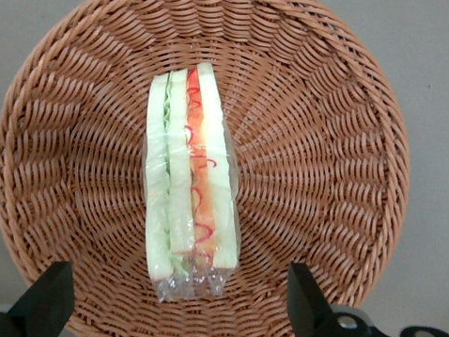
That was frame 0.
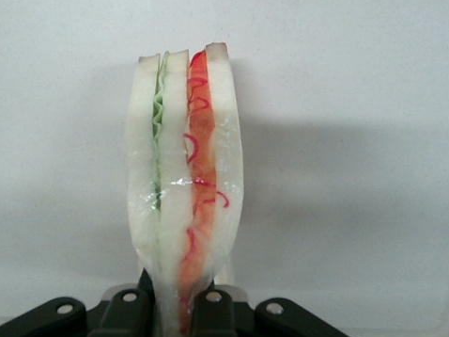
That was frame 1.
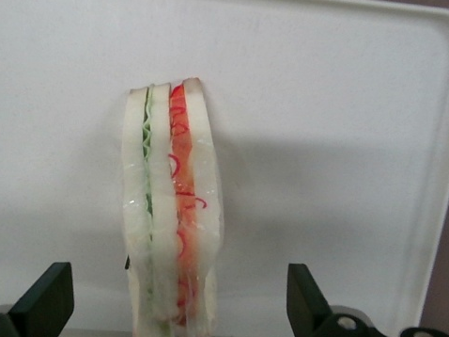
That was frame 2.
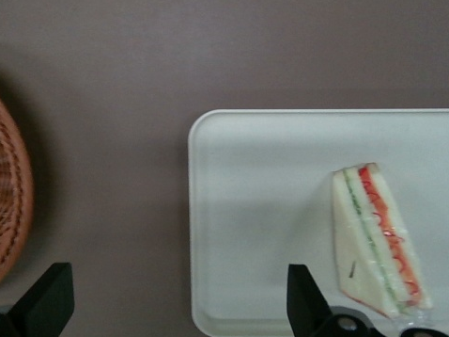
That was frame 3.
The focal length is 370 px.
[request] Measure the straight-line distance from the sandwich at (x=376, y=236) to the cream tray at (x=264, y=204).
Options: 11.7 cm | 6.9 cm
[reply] 11.7 cm
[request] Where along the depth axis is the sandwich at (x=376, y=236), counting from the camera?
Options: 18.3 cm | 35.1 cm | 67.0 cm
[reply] 35.1 cm
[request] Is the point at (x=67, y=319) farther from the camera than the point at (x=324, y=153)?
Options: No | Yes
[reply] No
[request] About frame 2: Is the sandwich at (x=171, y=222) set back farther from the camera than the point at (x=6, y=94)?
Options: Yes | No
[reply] No
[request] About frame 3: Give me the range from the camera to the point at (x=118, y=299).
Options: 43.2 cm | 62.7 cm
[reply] 43.2 cm
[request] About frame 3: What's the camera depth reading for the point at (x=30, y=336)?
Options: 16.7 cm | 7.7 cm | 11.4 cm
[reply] 11.4 cm
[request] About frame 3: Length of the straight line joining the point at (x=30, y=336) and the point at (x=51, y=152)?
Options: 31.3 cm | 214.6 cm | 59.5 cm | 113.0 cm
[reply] 31.3 cm
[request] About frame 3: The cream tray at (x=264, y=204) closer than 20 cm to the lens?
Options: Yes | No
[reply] No
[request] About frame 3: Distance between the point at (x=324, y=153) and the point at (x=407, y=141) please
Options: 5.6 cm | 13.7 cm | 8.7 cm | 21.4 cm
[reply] 8.7 cm
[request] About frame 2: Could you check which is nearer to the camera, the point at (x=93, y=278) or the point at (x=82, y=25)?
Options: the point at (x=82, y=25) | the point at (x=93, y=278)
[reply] the point at (x=82, y=25)
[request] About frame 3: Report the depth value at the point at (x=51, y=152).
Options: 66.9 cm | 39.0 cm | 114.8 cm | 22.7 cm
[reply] 39.0 cm
